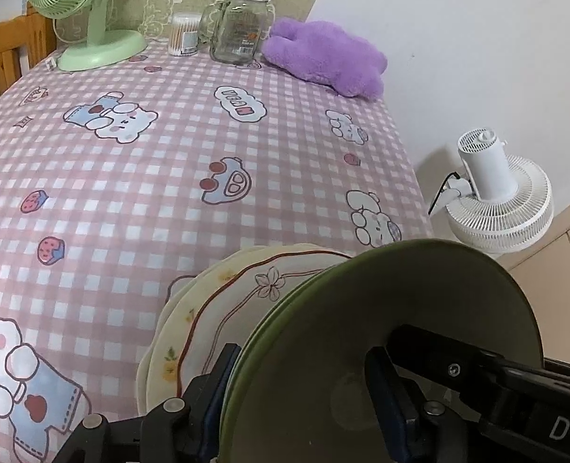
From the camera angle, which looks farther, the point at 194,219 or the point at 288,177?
the point at 288,177

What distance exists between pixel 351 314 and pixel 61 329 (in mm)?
195

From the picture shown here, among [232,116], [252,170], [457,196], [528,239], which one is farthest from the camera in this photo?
[457,196]

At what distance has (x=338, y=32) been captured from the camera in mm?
419

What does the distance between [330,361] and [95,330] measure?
0.16 metres

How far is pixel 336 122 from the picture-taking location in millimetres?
403

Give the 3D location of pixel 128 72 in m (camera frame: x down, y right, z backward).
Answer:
(-0.257, -0.242, -0.351)

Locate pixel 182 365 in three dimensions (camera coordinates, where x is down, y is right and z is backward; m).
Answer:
(0.067, -0.054, -0.129)

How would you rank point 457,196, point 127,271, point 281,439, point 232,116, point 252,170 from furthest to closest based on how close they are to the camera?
point 457,196 → point 232,116 → point 252,170 → point 127,271 → point 281,439

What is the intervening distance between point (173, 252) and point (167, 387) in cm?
11.4

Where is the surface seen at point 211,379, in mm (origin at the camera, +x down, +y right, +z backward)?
(47, -25, -83)

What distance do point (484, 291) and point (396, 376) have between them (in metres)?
0.05

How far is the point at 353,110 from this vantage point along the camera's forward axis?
0.45 m

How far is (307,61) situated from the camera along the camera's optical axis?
0.43 metres

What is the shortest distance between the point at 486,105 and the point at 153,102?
2.324 feet

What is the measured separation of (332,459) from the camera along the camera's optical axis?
0.09 meters

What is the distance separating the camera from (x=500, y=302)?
3.62 inches

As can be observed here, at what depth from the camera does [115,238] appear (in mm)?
205

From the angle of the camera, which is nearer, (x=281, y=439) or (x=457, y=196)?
(x=281, y=439)

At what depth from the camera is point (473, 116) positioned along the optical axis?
1.882 ft

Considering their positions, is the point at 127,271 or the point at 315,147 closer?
the point at 127,271

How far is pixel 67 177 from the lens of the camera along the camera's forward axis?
222 millimetres

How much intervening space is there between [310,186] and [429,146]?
54.6 cm
